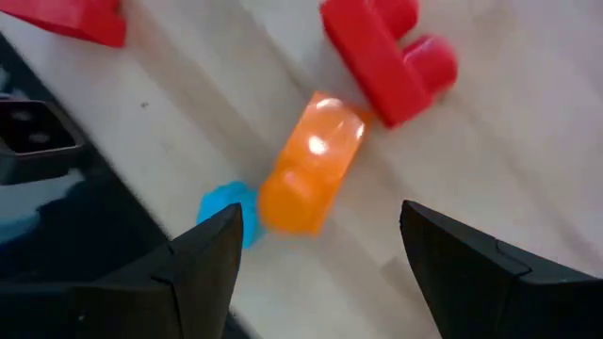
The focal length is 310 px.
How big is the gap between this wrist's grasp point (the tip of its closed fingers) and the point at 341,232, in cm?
7.1

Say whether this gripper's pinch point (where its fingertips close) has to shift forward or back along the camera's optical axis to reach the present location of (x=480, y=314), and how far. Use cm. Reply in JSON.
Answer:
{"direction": "back", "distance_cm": 4.2}

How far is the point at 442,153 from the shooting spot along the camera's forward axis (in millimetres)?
157

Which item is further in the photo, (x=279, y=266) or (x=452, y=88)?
(x=279, y=266)

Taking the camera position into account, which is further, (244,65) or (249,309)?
(249,309)

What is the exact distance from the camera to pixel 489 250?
6.9cm

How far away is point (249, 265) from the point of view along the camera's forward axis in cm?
19.6

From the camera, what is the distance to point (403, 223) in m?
0.105

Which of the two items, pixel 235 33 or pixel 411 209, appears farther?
pixel 235 33

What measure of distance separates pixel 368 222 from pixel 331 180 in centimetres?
5.1

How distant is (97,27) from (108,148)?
7.8 cm

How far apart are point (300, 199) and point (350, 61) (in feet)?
0.223

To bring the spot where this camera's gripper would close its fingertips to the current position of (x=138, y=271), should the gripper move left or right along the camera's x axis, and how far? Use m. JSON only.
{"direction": "left", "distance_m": 0.043}

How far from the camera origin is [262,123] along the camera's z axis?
180 mm

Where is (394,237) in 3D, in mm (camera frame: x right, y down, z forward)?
(51, 39, 169)

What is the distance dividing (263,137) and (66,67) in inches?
6.07

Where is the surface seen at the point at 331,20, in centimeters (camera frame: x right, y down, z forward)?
(1.3, -6.3, 13.2)

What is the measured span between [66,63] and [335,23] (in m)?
0.196

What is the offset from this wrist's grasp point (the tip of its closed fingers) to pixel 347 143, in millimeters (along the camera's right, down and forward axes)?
(11, -29, 32)

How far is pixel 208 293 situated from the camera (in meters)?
0.075

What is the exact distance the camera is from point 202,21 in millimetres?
181

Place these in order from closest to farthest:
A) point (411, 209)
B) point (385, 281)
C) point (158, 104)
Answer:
point (411, 209) < point (385, 281) < point (158, 104)

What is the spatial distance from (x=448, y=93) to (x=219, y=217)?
126 mm

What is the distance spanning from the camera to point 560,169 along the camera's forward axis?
144 millimetres

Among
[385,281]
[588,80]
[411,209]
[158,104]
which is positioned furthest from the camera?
[158,104]

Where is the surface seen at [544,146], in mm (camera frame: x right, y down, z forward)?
(115, -10, 144)

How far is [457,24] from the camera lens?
0.147 meters
